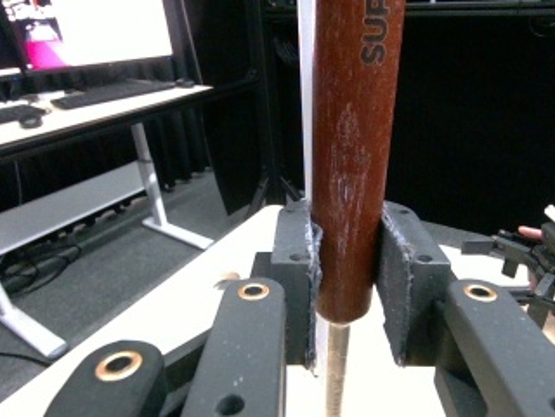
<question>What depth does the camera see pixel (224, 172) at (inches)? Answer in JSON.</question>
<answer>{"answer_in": 70.9}</answer>
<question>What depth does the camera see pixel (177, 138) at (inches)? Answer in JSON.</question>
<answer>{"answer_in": 100.6}</answer>
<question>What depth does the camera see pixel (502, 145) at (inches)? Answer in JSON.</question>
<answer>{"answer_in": 44.4}</answer>
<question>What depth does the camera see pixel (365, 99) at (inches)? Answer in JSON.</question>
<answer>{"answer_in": 3.0}</answer>
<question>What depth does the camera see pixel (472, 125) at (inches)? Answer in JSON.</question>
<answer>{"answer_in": 45.6}</answer>
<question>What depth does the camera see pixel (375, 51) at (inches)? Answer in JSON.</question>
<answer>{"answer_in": 2.9}</answer>
